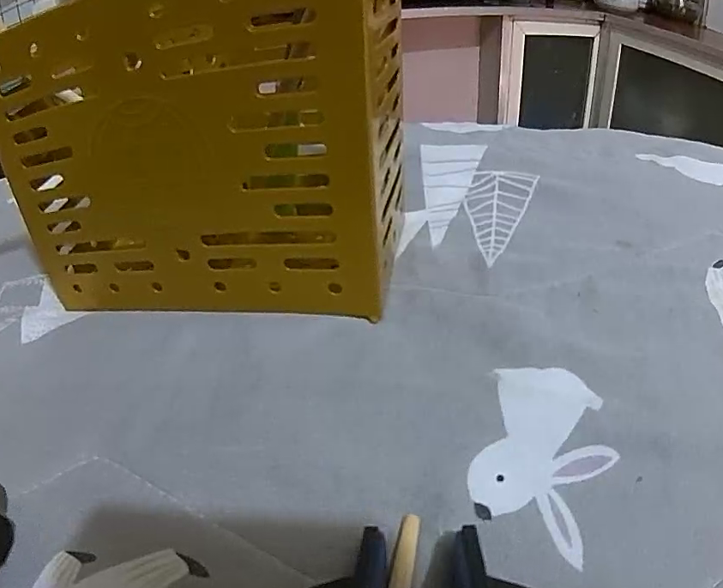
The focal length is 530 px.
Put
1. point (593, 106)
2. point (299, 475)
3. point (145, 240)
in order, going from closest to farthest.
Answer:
point (299, 475) < point (145, 240) < point (593, 106)

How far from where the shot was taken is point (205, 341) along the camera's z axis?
7.31 inches

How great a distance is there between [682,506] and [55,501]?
0.18 metres

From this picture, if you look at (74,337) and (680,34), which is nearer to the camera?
(74,337)

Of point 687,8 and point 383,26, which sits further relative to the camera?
point 687,8

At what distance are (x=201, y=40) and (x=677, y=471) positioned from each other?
7.27 inches

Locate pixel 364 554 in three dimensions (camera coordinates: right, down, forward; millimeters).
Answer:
(0, 54, 102)

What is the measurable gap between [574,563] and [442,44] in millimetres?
1196

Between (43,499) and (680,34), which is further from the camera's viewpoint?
(680,34)

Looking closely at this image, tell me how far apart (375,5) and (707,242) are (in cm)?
18.4

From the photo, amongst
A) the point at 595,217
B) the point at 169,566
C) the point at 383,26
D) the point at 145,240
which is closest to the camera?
the point at 169,566

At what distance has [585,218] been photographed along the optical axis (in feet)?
0.75

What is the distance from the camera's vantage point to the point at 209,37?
0.14 m

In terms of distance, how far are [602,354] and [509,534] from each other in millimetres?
74

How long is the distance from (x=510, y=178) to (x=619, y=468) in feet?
0.56

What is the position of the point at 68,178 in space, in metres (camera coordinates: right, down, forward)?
(-0.110, -0.048, 0.175)

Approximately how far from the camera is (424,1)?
1.04 metres

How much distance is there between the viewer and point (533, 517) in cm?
12.0

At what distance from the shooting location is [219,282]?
0.644 feet

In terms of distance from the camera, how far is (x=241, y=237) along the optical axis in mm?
180

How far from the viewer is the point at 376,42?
5.84 inches

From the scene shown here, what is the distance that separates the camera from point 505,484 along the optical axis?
0.420 ft

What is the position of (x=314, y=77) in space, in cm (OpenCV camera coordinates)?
(-1.4, -6.2, 14.3)
